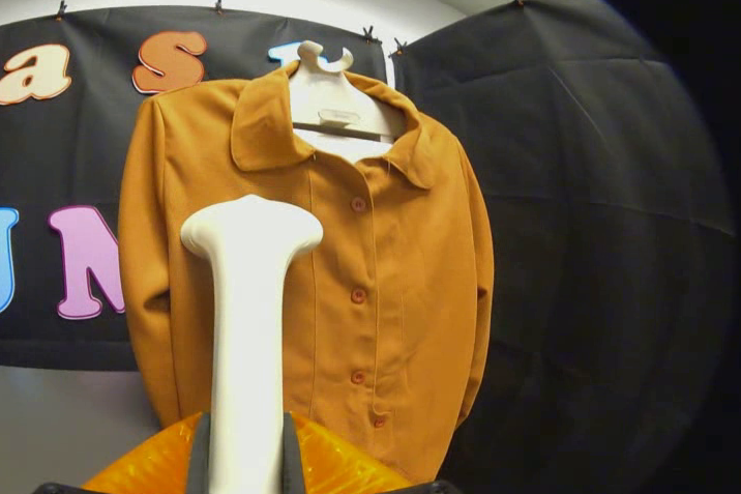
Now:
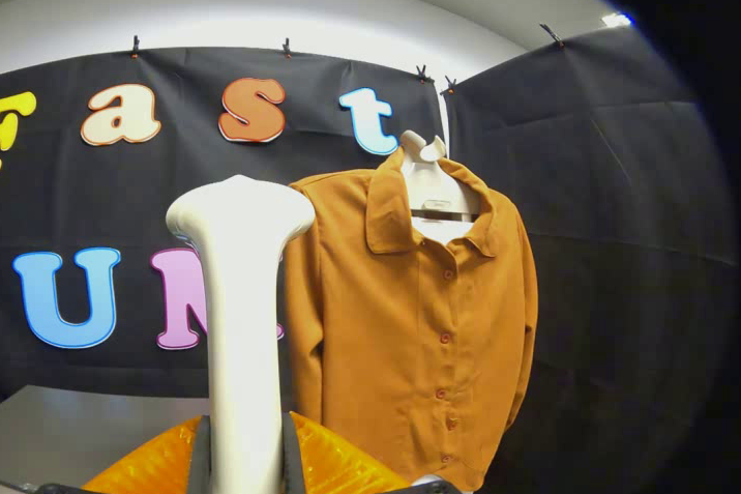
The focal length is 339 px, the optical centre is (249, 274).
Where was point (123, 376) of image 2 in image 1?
[25, 348]
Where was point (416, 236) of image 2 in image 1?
[302, 147]
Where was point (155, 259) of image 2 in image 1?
[53, 218]
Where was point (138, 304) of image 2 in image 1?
[35, 268]
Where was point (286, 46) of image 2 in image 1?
[218, 3]
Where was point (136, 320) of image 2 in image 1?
[32, 285]
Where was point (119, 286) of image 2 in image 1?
[17, 249]
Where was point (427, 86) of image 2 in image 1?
[374, 47]
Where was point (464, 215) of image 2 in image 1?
[383, 137]
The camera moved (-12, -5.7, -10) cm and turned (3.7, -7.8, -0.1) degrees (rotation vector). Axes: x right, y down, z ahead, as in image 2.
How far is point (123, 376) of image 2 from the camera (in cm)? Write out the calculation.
Same point in image 1: (25, 348)
Lens distortion: too large to triangulate
Depth ≈ 86.7 cm
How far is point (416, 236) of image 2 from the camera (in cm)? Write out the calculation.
Same point in image 1: (302, 147)
Lens distortion: too large to triangulate
Depth ≈ 38.6 cm
